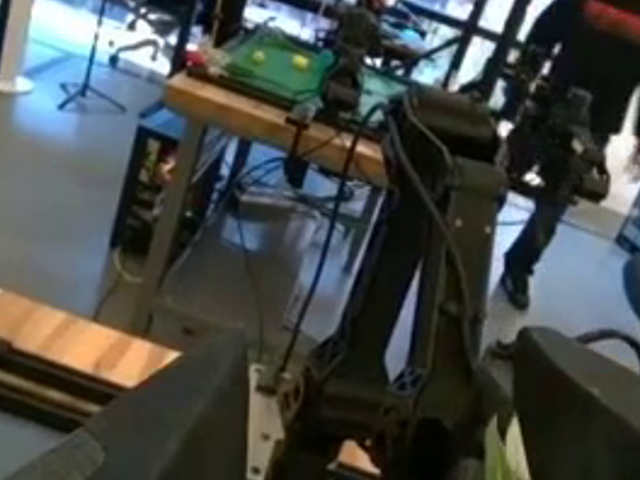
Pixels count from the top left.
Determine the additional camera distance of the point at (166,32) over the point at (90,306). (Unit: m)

The point at (166,32) is farther by 2.06 meters.

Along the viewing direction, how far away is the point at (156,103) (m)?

It's about 4.37 meters away.

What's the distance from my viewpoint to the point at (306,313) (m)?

The depth is 2.81 meters.

